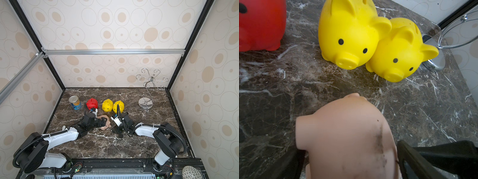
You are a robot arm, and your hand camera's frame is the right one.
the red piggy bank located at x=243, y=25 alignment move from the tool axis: left by 0.104 m, then up by 0.096 m
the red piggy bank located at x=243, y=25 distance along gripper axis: 0.051 m
